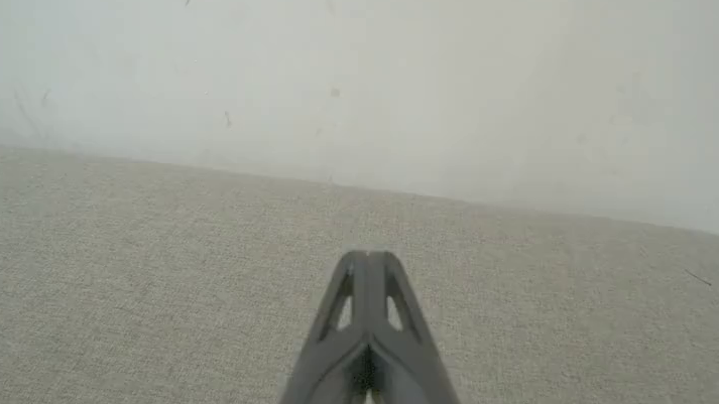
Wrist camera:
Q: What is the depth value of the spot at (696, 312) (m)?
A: 0.337
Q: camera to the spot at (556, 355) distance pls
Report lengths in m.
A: 0.287
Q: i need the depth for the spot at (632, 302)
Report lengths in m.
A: 0.338
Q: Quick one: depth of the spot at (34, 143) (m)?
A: 0.630
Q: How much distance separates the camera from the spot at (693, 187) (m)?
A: 0.528
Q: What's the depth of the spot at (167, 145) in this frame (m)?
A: 0.600
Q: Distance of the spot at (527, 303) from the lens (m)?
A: 0.324
